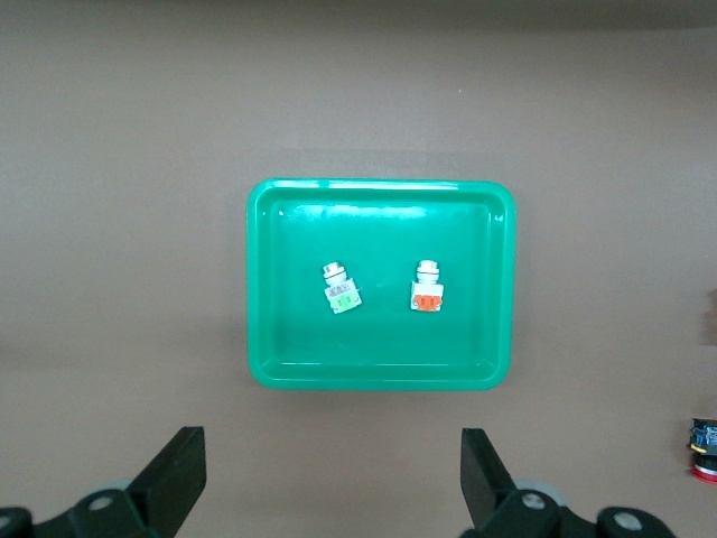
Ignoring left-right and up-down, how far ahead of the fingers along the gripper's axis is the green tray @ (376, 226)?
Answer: 405 millimetres
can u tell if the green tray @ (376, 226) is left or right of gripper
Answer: right
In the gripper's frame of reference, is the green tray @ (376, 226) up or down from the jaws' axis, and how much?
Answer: up: 88 millimetres
